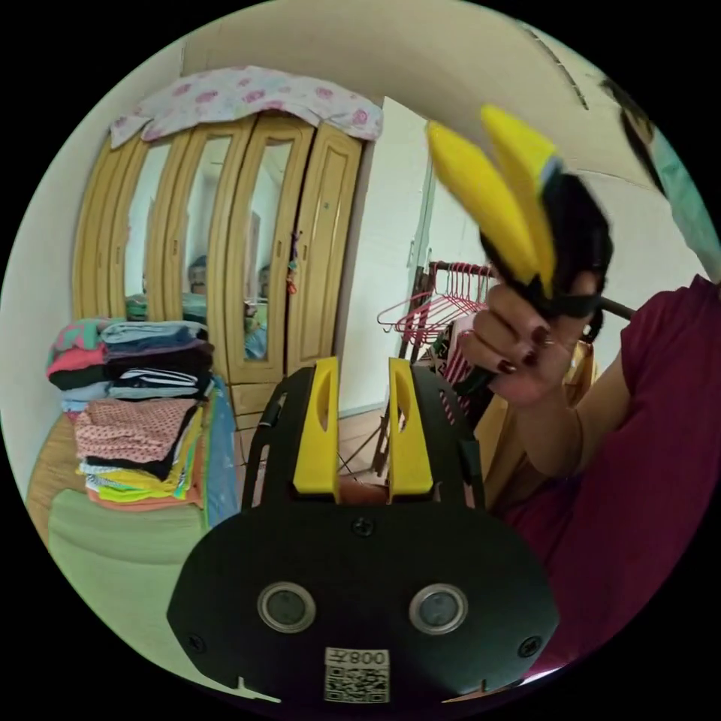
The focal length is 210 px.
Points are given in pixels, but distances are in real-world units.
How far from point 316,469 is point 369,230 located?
1.84 meters

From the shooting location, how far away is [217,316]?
1300 mm

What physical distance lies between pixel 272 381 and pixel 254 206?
1397 millimetres

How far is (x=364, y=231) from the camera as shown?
1486mm

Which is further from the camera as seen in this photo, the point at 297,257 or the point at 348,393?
the point at 348,393

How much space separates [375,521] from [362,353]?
1966 mm

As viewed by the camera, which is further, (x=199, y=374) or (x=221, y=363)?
(x=221, y=363)

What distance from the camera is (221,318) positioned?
1323mm

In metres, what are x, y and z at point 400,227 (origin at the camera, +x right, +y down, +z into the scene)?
(0.334, -1.242, 1.623)

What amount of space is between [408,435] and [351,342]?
182.2 centimetres

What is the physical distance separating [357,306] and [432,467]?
5.821ft

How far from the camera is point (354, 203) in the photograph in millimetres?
1438

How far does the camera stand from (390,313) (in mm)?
1950

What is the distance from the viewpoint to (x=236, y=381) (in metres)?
1.57

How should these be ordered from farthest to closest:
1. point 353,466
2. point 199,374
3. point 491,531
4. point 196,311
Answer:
1. point 353,466
2. point 196,311
3. point 199,374
4. point 491,531

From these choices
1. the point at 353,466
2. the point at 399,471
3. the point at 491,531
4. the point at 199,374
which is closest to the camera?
the point at 491,531

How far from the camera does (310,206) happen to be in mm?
1244

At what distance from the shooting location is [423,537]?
0.04 metres

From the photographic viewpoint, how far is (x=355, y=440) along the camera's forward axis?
2.03 meters

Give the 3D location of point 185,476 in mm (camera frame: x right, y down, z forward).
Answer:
(-643, 394, 540)

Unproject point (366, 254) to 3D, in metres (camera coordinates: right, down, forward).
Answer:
(0.031, -0.924, 1.590)

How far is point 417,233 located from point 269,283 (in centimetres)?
140.8

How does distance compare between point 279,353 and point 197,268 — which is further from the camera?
point 279,353
